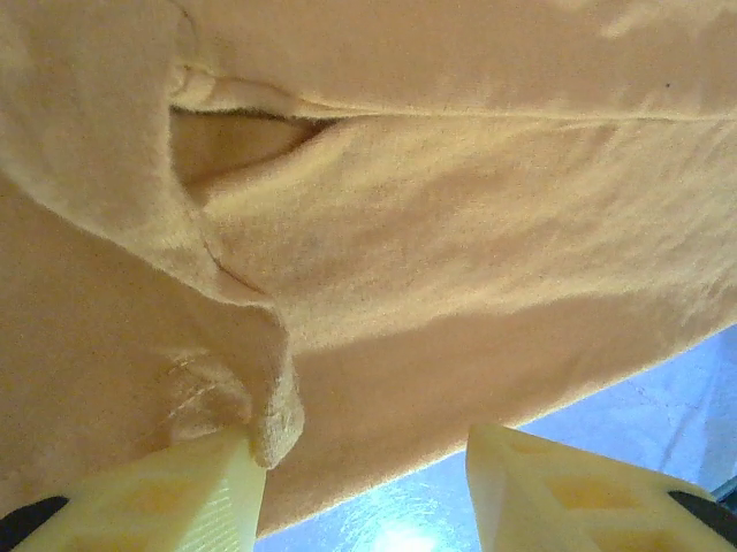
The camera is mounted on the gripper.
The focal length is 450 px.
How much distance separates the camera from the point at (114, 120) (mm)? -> Roughly 68 mm from the viewpoint.
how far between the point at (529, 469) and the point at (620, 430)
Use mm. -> approx 203 mm
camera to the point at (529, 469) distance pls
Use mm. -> About 69 mm.
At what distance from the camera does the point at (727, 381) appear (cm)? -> 29.6 cm, roughly.
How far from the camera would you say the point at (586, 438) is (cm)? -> Roughly 21.6 cm from the viewpoint.
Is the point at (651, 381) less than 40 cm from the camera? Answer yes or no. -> yes
